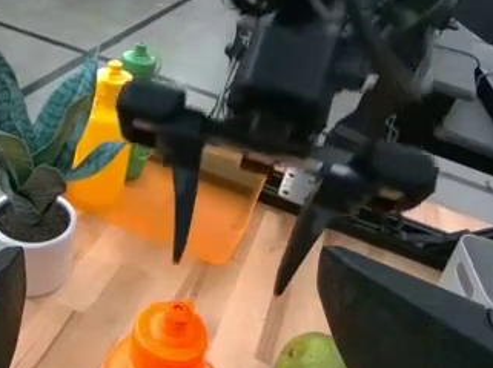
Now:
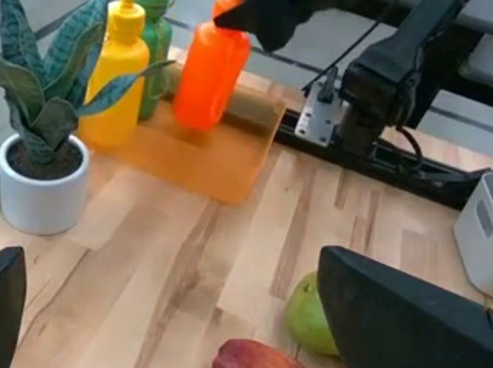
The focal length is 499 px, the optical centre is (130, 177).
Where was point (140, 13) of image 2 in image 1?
[128, 78]
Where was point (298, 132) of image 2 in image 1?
[282, 193]
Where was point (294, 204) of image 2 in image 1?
[277, 265]
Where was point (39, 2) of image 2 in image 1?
[30, 58]
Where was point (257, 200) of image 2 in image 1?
[242, 260]
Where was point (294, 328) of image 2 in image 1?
out of view
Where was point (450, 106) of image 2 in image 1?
hidden
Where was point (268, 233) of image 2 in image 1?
[253, 295]
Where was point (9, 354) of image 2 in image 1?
on the gripper
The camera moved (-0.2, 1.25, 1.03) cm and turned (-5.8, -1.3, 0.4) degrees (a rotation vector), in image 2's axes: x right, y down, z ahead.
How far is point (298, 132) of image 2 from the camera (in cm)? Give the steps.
In image 1: (282, 193)
Lens distortion: small
Corrected for the turn = (282, 193) rotated by (5.8, 1.3, -0.4) degrees = (295, 141)
Shift in y = 141 - 132 = 9 px, too small to triangulate
Estimated depth ≈ 72.5 cm
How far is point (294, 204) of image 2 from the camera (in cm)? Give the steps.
In image 1: (277, 265)
Lens distortion: small
Corrected for the turn = (277, 265) rotated by (5.8, 1.3, -0.4) degrees = (288, 213)
Shift in y = 213 - 204 = 9 px, too small to triangulate
Estimated depth ≈ 63.3 cm
